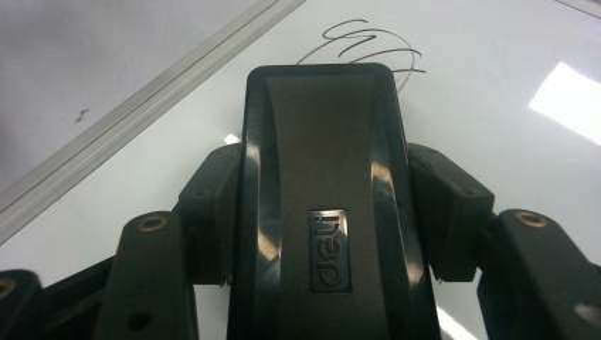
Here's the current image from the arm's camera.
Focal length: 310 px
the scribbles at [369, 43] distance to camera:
6 in
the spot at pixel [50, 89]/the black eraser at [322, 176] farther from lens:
The spot at pixel [50, 89]
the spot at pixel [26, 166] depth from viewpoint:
5 in
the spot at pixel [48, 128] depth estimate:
6 in
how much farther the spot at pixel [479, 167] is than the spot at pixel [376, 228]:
2 in
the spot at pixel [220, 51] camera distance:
6 in
